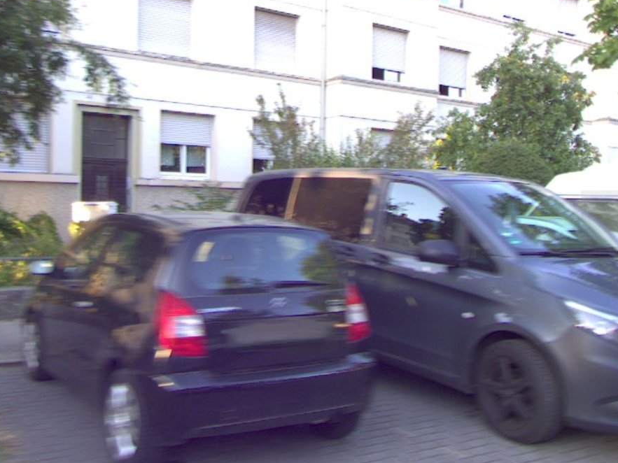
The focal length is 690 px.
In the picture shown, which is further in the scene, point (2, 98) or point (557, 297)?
point (2, 98)

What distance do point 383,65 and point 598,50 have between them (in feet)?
42.5

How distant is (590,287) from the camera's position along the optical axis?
4644mm

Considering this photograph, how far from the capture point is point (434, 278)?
542 cm

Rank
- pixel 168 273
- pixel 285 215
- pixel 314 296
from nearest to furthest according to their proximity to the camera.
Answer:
1. pixel 168 273
2. pixel 314 296
3. pixel 285 215

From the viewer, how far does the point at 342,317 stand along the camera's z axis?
4.36m

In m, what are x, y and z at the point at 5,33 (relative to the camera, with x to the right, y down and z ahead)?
(-4.02, -2.53, 8.76)

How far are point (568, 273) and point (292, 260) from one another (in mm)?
1877

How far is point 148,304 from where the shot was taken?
365cm

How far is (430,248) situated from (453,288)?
34cm

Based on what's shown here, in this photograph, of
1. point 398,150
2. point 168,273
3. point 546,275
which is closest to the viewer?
point 168,273

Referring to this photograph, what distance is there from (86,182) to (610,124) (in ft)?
71.5

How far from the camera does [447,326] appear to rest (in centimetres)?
531

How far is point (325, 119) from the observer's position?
66.6 ft

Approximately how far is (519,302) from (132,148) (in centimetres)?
1358

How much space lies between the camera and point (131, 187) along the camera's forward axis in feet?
55.2

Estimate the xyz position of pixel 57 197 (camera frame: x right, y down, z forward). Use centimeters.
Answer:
(-587, -76, 1560)

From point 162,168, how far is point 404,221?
39.9 feet

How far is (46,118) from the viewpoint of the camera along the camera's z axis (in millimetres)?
15428

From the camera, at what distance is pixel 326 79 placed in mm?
20193

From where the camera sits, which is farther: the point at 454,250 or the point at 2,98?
the point at 2,98

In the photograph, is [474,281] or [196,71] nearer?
[474,281]

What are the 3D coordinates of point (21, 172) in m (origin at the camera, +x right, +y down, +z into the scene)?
(-6.49, -1.27, 14.99)
